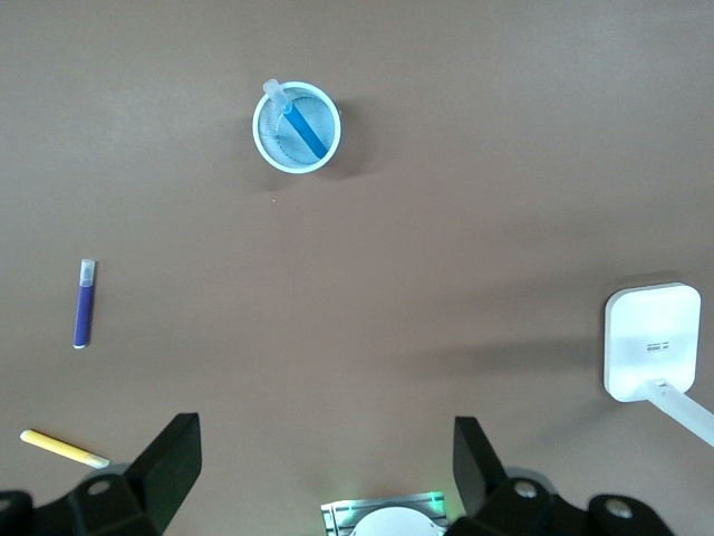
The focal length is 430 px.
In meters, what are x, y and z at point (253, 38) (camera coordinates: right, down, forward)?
(-0.125, -0.273, 0.507)

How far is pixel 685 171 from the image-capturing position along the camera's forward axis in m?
0.539

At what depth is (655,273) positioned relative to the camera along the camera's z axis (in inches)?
22.59

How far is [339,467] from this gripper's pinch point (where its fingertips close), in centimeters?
55.5

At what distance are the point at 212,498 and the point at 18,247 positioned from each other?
1.530ft

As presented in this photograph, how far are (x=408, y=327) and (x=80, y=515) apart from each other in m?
0.520

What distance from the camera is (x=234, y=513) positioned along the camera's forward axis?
2.258ft

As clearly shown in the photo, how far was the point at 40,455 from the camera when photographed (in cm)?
66.5

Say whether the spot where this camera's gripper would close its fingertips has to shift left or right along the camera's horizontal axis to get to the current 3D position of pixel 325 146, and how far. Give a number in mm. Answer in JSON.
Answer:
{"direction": "left", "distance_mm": 31}

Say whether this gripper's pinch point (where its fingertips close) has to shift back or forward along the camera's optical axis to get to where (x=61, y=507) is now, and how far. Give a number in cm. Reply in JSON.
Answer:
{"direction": "back", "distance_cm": 6.0}

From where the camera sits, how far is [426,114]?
20.71 inches

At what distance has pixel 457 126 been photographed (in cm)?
52.9

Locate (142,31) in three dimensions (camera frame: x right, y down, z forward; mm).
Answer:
(-258, -282, 506)

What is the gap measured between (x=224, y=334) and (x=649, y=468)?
670mm

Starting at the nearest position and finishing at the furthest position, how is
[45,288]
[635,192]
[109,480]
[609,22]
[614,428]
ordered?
[109,480] < [609,22] < [635,192] < [45,288] < [614,428]

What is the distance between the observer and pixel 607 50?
504 mm

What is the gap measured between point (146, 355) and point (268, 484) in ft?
0.896

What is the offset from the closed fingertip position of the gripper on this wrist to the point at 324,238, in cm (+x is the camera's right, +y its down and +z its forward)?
(-3.6, -10.1, 40.5)

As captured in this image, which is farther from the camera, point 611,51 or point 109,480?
point 611,51

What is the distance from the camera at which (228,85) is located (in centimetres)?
52.1

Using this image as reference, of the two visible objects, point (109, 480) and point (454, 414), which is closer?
point (109, 480)

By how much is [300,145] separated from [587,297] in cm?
43.1

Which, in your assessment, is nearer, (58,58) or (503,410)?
(58,58)

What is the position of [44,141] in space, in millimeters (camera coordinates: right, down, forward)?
(-400, -163, 541)

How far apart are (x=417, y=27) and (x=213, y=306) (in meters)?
0.439

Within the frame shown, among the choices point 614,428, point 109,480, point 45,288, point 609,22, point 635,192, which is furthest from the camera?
point 614,428

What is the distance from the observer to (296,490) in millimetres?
675
